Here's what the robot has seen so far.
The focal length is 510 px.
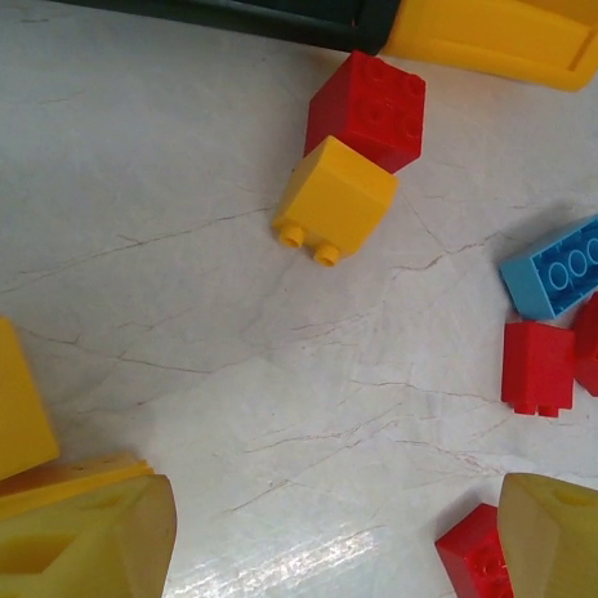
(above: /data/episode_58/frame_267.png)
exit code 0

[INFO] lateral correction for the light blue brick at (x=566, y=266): right
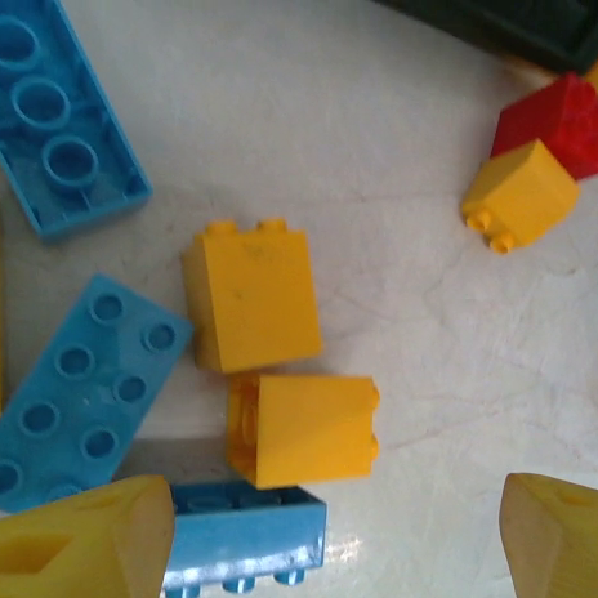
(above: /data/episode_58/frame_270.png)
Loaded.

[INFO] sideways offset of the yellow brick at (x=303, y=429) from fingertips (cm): left 1
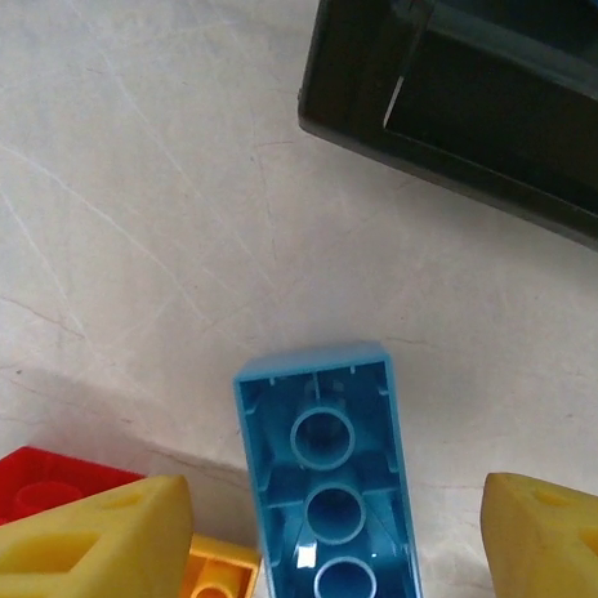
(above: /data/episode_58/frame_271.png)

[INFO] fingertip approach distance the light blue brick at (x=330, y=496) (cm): 1
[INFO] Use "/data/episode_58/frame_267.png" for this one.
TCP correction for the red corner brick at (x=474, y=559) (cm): right 6; down 11
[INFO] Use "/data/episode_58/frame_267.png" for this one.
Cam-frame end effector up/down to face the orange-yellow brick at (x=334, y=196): up
